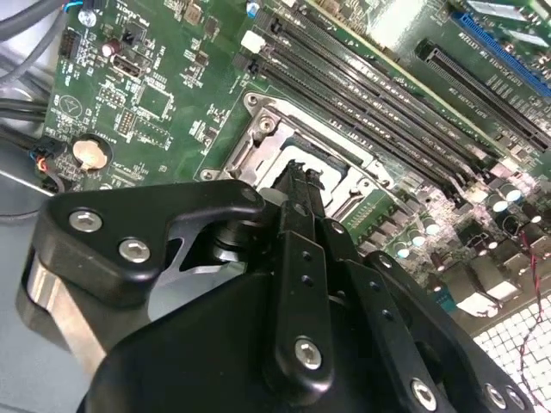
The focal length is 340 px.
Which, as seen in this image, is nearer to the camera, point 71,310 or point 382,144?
point 71,310

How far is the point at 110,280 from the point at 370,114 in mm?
156

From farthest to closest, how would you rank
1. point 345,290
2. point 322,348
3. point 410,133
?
point 410,133 > point 345,290 > point 322,348

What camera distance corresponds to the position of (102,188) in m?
0.222

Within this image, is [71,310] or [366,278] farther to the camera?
[366,278]

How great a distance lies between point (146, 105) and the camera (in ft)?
0.615

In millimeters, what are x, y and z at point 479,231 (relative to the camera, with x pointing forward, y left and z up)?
(217, -132, -17)

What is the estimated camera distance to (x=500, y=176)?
204mm

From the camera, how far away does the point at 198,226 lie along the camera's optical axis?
3.71 inches

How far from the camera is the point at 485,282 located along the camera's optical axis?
0.741ft

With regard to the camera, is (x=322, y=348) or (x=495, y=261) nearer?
(x=322, y=348)

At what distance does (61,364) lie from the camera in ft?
0.519

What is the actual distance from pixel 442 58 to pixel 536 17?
62 mm

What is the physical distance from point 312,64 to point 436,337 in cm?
13.3

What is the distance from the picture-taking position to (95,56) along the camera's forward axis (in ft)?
0.569

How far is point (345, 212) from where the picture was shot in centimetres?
21.8

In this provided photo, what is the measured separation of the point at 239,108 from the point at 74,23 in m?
0.089

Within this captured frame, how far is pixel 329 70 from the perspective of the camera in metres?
0.170

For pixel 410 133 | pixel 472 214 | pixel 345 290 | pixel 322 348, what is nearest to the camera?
pixel 322 348

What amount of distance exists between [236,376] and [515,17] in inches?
5.17

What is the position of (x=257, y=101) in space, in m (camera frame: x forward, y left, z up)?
(0.182, 0.009, 0.055)

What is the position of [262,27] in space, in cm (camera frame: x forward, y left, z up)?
(14.7, 0.5, 7.7)

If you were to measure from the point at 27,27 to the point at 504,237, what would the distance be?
0.284 metres
